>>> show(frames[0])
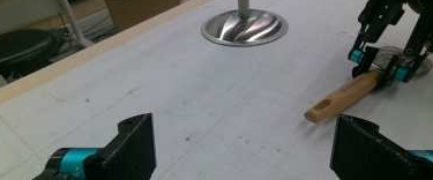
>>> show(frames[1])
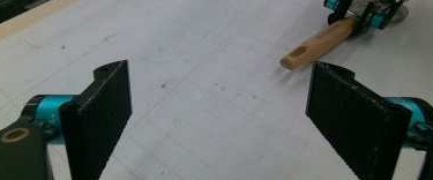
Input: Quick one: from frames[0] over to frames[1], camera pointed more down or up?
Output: Down.
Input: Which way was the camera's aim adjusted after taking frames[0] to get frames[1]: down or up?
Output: Down.
